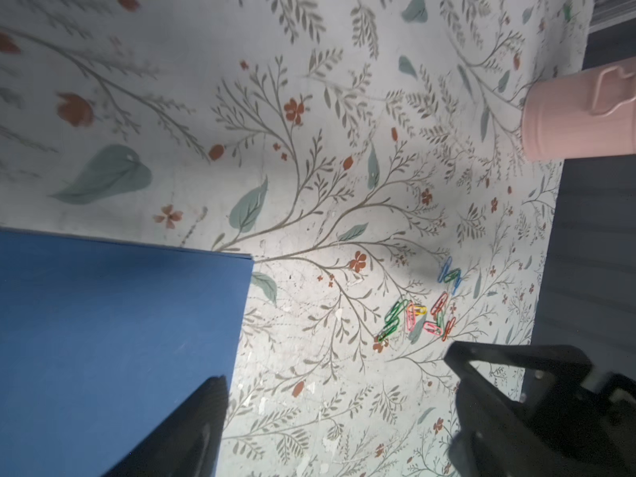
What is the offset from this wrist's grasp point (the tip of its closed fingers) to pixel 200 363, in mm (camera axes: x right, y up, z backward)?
(-71, -14, -58)

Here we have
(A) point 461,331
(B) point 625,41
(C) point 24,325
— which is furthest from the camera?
(B) point 625,41

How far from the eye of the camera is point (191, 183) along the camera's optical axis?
13.8cm

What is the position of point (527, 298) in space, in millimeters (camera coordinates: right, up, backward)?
(327, -88, -392)

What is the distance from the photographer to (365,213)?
0.653 feet

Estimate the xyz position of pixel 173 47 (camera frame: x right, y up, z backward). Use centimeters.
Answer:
(-6.5, 8.1, -12.6)

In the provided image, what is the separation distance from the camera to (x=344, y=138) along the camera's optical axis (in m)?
0.180

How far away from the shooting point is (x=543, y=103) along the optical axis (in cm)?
28.7

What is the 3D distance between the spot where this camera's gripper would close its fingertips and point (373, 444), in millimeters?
199

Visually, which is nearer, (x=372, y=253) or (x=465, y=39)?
(x=372, y=253)

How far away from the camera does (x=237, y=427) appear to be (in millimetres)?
169

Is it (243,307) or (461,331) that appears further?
(461,331)

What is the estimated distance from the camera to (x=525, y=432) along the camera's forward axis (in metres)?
0.065

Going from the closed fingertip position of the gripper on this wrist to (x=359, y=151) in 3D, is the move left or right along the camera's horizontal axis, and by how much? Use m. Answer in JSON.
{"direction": "right", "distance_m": 0.022}

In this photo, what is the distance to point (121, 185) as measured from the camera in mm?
124

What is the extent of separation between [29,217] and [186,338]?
79 mm

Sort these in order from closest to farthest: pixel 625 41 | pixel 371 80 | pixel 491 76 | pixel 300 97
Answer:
pixel 300 97 < pixel 371 80 < pixel 491 76 < pixel 625 41

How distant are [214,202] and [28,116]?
0.069 meters

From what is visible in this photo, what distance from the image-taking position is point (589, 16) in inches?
14.60

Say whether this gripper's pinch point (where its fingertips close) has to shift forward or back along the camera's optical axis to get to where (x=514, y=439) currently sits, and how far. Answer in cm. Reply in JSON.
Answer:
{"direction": "back", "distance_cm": 3.2}

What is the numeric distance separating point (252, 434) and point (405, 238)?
173 mm

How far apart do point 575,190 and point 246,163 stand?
1.882 ft

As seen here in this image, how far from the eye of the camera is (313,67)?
0.530 ft

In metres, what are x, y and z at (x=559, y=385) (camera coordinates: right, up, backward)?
(0.150, -0.086, -0.155)

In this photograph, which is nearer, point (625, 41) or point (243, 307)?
point (243, 307)

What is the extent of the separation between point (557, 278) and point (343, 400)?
47.9 cm

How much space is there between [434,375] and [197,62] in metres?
0.321
